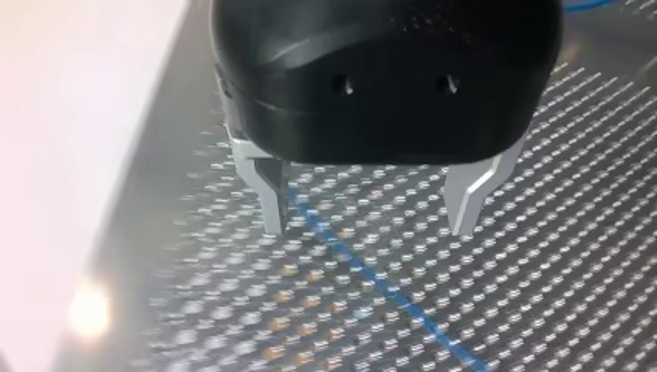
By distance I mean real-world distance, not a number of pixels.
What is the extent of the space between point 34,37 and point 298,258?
11.10 inches

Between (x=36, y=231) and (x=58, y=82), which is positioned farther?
(x=58, y=82)

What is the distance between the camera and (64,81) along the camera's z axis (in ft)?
1.234

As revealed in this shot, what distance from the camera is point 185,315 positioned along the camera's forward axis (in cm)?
32.4

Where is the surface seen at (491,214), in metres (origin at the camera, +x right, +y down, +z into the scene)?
(0.137, 0.012, 0.410)

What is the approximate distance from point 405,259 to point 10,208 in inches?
11.42

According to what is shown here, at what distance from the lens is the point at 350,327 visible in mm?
344

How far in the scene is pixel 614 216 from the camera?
437mm

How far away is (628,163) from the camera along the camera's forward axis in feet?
1.537

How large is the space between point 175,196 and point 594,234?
0.361 m

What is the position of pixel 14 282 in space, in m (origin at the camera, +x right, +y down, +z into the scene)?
(-0.210, 0.054, 0.310)

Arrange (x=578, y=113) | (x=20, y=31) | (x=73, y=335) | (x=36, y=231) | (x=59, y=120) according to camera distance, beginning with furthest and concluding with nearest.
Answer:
1. (x=578, y=113)
2. (x=20, y=31)
3. (x=59, y=120)
4. (x=36, y=231)
5. (x=73, y=335)

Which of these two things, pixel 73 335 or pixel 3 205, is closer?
pixel 73 335

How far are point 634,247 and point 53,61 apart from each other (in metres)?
0.524

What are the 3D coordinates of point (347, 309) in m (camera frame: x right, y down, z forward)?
(0.010, 0.081, 0.349)

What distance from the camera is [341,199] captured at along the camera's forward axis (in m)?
0.385

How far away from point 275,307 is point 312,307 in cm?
2.7

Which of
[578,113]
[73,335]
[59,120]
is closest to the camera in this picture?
[73,335]

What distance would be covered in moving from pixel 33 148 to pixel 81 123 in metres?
0.038

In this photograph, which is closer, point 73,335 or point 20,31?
point 73,335

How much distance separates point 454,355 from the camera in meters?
0.351

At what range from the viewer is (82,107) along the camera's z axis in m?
0.370

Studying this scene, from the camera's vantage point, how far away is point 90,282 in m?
0.320
